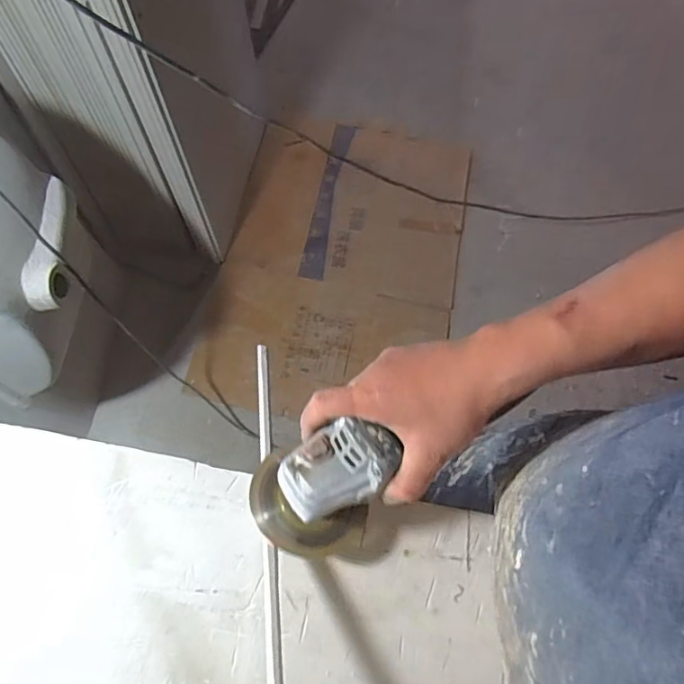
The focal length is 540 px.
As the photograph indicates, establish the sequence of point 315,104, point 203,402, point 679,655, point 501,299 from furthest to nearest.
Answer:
point 315,104 > point 501,299 > point 203,402 > point 679,655

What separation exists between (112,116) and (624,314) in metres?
1.111

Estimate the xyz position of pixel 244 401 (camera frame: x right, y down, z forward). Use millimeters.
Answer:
(-254, 155, 1360)

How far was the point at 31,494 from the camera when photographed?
0.430 meters

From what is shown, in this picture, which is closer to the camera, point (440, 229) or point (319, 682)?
point (319, 682)

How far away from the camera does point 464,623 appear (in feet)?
1.460

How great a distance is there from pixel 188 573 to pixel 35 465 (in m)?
0.161

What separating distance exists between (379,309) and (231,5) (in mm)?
1070

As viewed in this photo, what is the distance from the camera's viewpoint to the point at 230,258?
156.1cm

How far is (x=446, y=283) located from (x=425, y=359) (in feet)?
4.189

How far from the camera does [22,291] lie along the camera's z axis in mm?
799

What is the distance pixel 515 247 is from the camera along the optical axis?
5.718ft

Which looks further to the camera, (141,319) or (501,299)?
(501,299)

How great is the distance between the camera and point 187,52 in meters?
1.625

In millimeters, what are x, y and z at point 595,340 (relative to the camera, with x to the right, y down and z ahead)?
(167, 0, 378)

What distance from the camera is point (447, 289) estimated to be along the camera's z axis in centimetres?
163.5

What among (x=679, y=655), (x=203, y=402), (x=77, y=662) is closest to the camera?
(x=679, y=655)

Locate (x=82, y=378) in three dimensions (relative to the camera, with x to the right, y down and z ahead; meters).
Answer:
(-0.632, 0.090, 1.257)

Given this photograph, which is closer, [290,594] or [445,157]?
[290,594]

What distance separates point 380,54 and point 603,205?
1.079 meters

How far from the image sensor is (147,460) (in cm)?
45.4

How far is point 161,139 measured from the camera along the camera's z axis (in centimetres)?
119.9

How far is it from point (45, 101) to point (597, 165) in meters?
1.788
